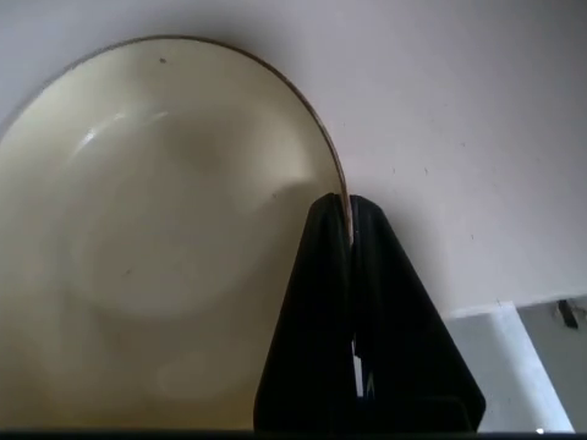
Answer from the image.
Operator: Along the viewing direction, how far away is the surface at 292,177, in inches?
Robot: Roughly 5.8 in from the viewpoint.
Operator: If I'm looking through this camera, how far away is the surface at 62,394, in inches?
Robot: 5.9 in or so.
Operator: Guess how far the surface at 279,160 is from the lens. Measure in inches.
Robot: Somewhere near 5.9 in.
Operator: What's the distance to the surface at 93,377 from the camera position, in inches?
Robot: It's 6.1 in away.
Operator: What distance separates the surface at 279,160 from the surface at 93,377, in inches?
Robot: Approximately 4.2 in.
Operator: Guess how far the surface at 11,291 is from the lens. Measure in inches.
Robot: I'd say 6.1 in.
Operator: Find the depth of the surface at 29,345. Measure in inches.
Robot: Roughly 6.0 in.
